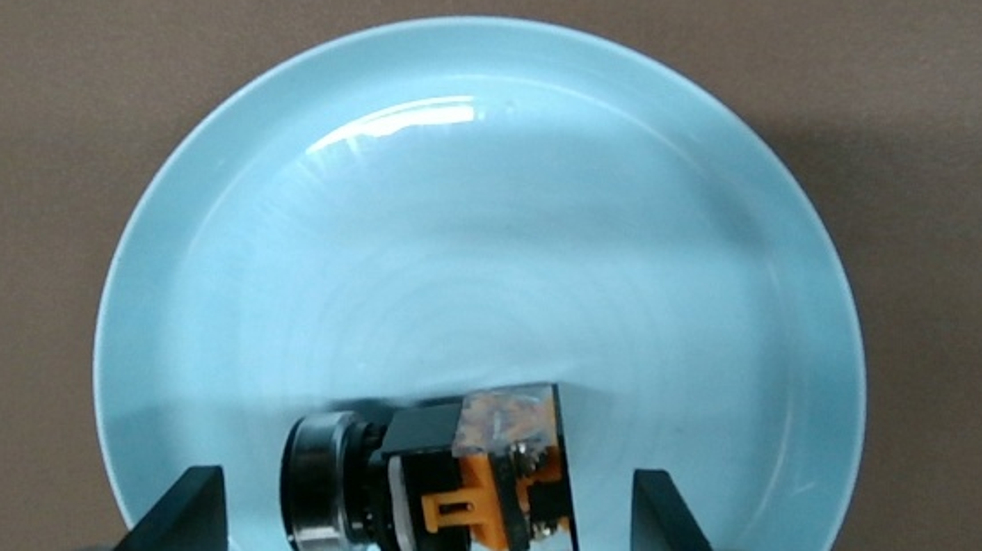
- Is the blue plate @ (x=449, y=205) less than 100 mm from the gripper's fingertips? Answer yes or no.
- Yes.
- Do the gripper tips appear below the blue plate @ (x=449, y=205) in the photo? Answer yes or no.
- Yes.
